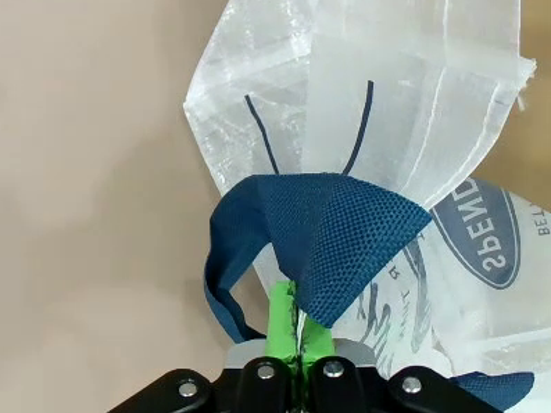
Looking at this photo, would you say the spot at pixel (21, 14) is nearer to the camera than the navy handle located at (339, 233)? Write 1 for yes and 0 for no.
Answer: 0
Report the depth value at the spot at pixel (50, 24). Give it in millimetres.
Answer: It's roughly 243 millimetres from the lens.
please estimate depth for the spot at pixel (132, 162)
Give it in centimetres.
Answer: Approximately 27.3 centimetres.
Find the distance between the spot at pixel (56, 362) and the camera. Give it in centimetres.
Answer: The camera is 26.7 centimetres from the spot at pixel (56, 362).
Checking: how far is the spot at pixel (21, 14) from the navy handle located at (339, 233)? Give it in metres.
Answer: 0.216 metres
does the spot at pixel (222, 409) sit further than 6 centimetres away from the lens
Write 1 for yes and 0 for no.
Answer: 1
